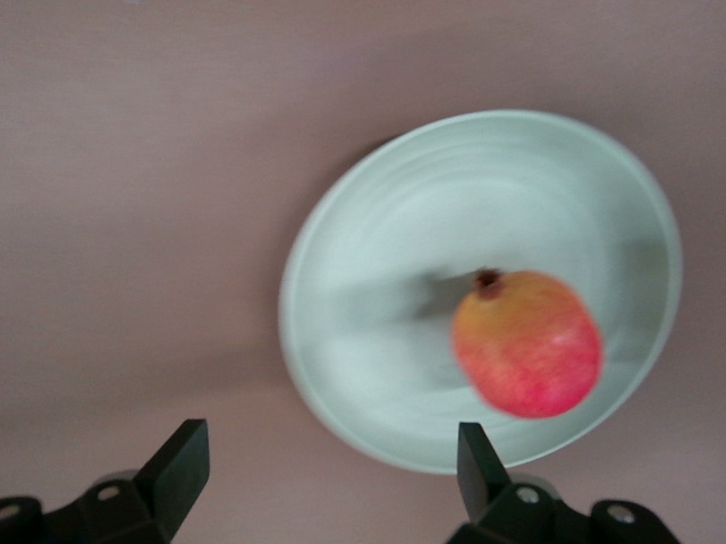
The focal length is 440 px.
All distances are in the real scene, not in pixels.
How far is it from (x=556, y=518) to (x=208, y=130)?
0.742 feet

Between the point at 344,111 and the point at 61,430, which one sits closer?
the point at 344,111

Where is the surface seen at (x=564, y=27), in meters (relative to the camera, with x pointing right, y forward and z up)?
(0.102, 0.224, 0.127)

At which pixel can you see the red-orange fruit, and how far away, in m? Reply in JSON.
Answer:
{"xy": [528, 343], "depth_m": 0.210}

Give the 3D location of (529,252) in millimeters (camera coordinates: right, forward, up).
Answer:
(97, 260, 13)

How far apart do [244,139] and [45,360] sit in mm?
189

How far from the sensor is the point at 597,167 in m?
0.236

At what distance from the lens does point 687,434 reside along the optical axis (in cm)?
31.8

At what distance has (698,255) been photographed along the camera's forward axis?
27.2 centimetres

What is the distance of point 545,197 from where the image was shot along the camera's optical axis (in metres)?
0.249

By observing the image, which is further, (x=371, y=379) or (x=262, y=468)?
(x=262, y=468)

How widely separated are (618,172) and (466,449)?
7.17 inches

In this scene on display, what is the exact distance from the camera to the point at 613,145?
0.809 feet

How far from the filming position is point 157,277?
25.8 centimetres

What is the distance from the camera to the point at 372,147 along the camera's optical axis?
9.44 inches

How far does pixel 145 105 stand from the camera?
8.90 inches

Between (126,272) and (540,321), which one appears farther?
(126,272)

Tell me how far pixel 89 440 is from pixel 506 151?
323 mm

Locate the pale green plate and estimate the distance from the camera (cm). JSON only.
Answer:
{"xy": [374, 295], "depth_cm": 26.2}
